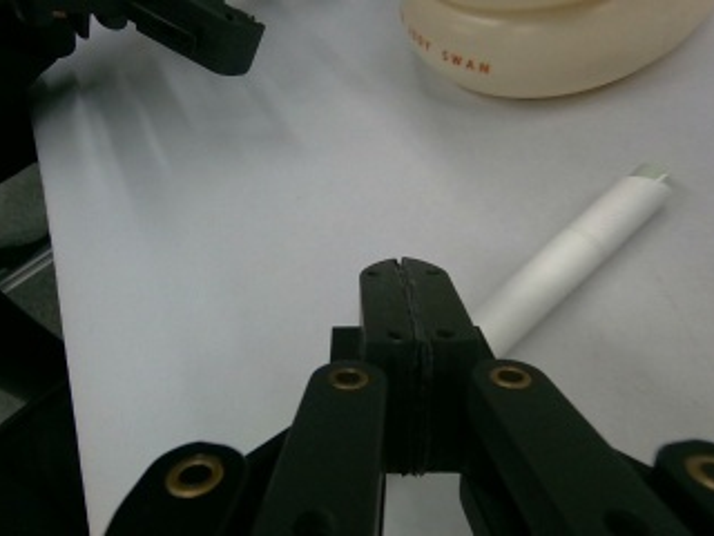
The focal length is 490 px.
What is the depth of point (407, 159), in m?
0.168
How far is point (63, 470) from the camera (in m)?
0.247
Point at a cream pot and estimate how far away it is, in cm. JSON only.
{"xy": [556, 43], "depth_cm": 13.5}
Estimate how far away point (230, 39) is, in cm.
16.2
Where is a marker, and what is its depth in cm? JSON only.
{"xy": [572, 257], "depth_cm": 12.6}
